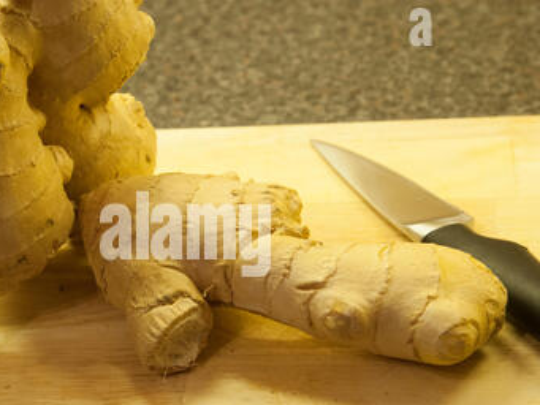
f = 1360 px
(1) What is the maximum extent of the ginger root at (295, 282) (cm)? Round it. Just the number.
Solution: 13
